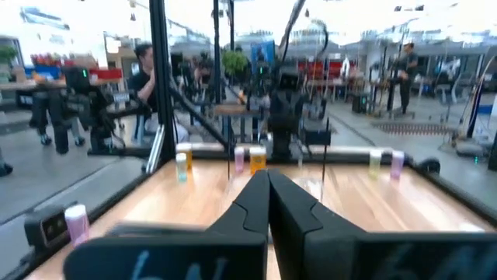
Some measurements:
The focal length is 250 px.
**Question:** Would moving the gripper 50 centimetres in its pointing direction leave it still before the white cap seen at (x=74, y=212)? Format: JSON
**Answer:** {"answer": false}

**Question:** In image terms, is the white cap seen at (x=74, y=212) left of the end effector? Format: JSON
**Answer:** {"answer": true}

